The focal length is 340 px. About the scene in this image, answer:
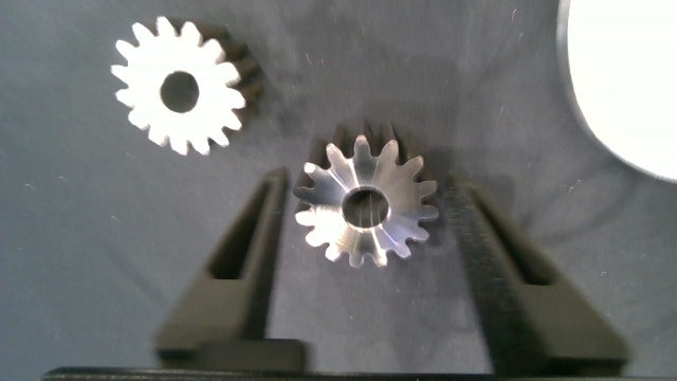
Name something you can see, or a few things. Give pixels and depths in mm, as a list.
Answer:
- silver gear [367,206]: 129 mm

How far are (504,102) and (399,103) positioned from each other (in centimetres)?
4.1

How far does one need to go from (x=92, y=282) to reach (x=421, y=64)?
7.64 inches

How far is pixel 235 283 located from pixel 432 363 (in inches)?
6.07

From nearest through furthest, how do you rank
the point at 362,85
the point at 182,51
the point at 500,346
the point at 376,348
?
the point at 500,346 < the point at 182,51 < the point at 362,85 < the point at 376,348

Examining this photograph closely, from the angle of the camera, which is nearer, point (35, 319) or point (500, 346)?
point (500, 346)

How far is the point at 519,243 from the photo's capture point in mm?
90

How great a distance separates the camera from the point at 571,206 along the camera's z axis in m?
0.149

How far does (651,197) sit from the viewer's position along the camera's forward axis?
5.72 inches

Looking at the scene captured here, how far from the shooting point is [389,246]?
0.129 m

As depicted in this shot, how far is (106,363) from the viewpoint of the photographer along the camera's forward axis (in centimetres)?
20.3

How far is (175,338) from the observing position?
0.065 metres

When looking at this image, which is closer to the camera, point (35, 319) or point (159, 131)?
point (159, 131)

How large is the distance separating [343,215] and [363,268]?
0.050m

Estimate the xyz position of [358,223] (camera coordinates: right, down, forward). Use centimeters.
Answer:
(0.7, 1.3, 12.8)

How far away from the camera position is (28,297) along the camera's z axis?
186mm

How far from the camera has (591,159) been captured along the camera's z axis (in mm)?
140

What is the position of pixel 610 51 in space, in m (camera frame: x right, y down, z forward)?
(0.097, -0.049, 0.121)
